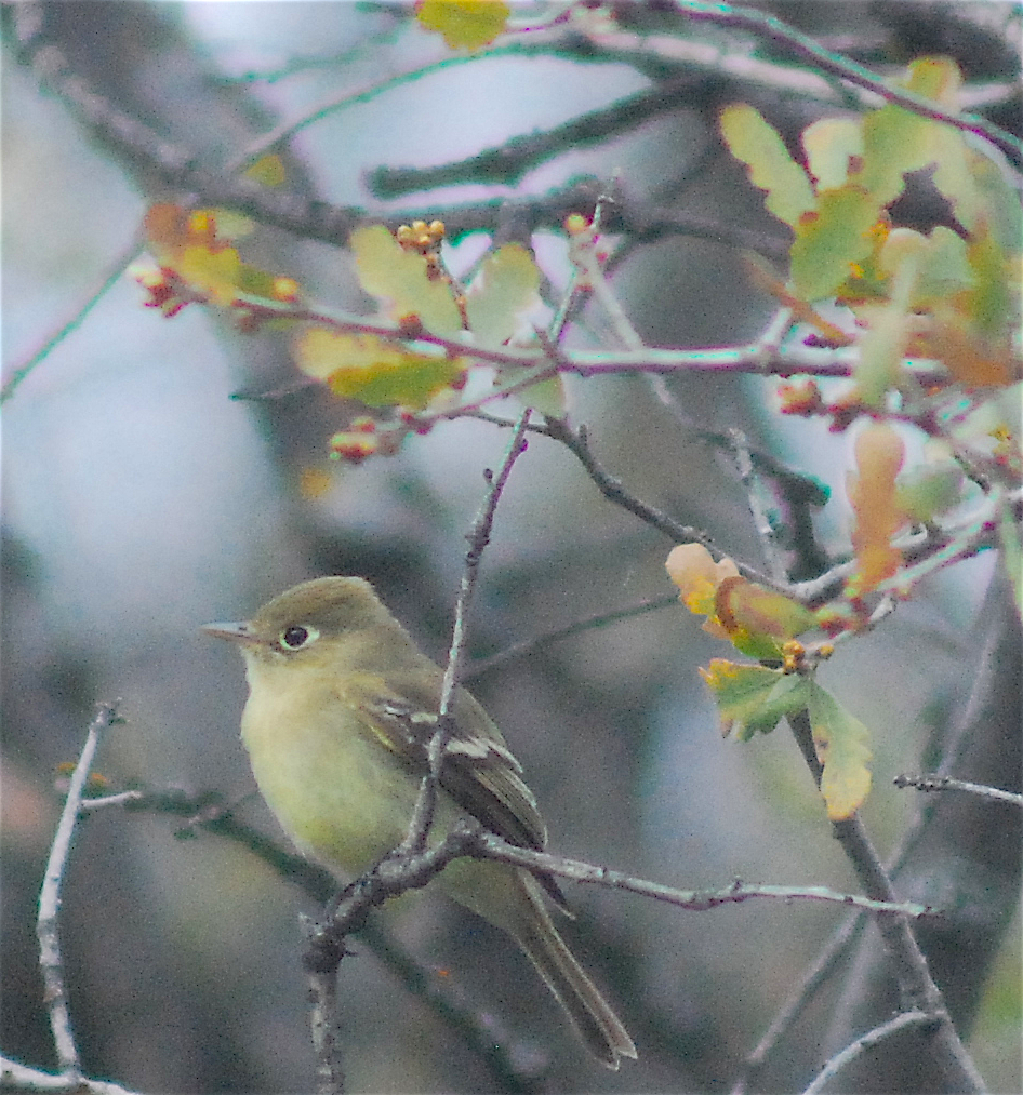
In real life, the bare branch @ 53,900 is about 7.3 centimetres long.
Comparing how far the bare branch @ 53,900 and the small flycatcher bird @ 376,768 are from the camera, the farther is the small flycatcher bird.
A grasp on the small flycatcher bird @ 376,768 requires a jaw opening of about 5.6 centimetres.
